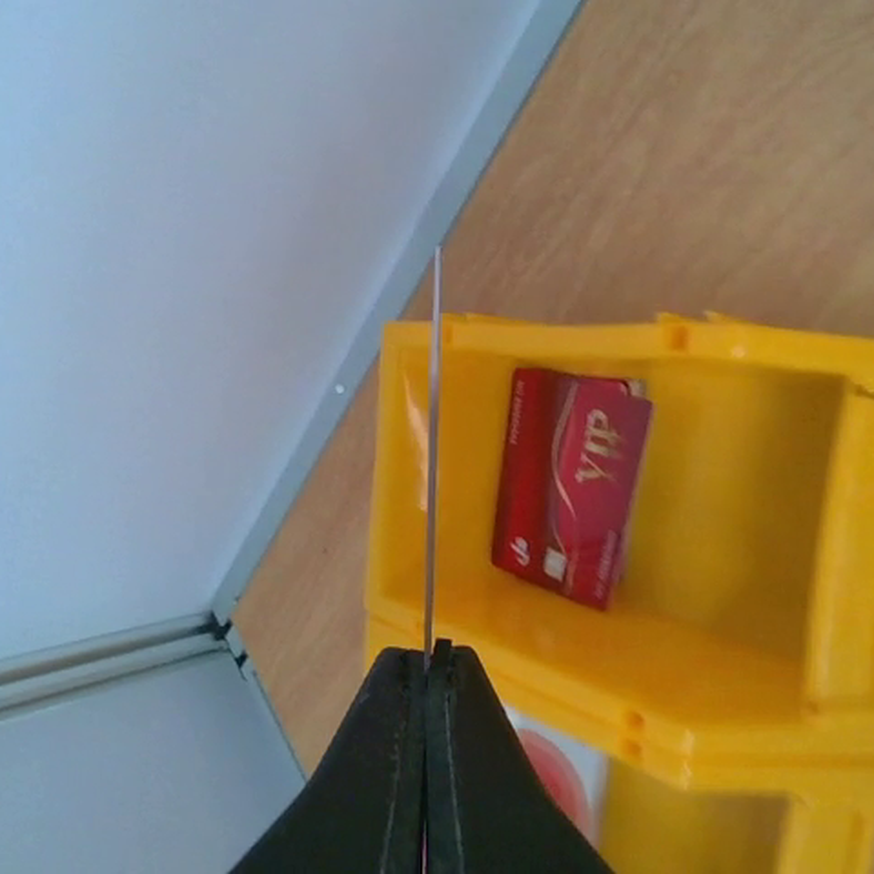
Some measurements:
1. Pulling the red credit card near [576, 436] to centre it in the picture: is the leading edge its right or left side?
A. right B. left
B
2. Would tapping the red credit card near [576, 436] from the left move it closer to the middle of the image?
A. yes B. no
B
